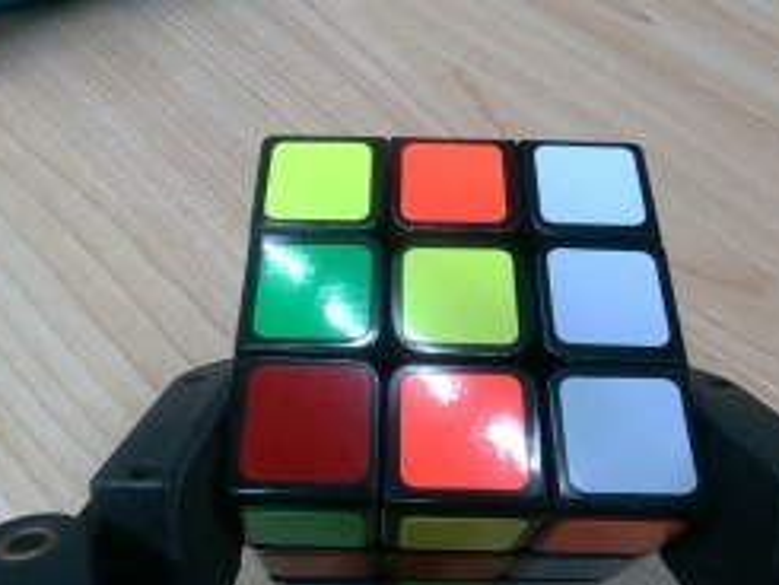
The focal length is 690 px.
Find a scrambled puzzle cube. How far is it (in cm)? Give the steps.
Position in the image: (465, 465)
Endpoints: (236, 368), (685, 368)
Span in pixels = 685 − 236 = 449 px
Physical span ≈ 4.8 cm
Depth = focal length × physical span ÷ span in pixels = 690 × 4.8 ÷ 449 = 7.4 cm
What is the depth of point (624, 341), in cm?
7.5
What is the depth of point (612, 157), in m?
0.086
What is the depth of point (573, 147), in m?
0.087
